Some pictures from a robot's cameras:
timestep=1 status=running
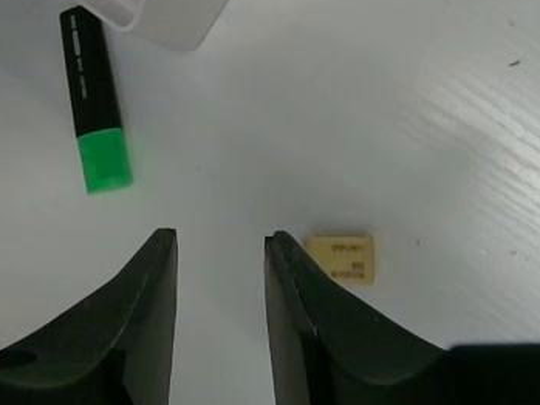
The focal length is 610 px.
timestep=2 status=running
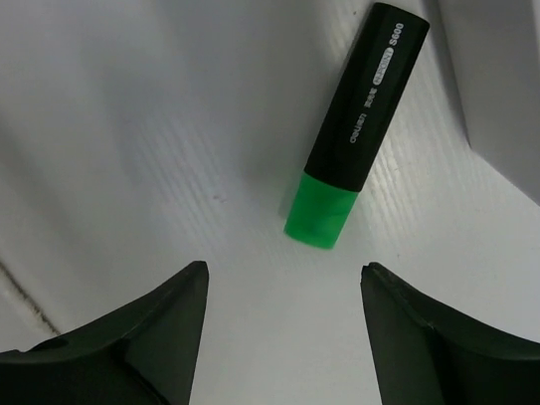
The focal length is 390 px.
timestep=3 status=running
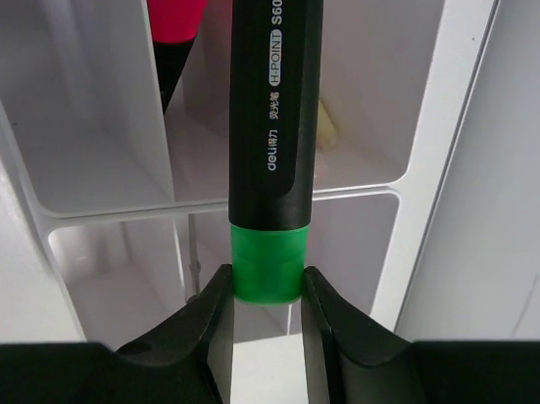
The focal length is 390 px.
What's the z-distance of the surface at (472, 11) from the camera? 38.3 cm
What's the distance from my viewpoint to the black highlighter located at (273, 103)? 10.9 cm
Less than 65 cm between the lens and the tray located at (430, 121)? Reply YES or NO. YES
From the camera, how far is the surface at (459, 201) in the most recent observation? 56.1 cm
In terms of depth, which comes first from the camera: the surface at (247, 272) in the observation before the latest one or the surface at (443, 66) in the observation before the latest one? The surface at (443, 66) in the observation before the latest one
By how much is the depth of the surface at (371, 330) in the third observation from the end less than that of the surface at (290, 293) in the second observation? 12.1 cm
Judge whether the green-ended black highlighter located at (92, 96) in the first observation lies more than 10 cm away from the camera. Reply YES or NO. YES
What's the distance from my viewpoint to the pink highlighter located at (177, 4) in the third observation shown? 14.5 cm
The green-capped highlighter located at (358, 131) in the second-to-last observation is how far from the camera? 15.9 cm
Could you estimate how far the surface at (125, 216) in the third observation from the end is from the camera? 33.6 cm
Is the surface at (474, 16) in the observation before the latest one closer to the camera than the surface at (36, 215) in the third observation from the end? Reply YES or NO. YES
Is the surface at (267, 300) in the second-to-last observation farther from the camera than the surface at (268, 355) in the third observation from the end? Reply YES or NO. NO
